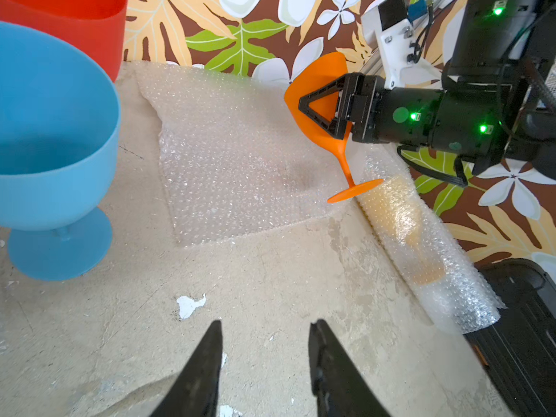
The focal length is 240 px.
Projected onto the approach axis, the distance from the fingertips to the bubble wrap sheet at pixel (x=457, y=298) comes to 200 mm.
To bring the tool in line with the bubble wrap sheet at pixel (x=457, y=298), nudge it right.
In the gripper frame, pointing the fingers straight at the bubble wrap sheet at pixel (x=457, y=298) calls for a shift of 284 mm right and 205 mm down.
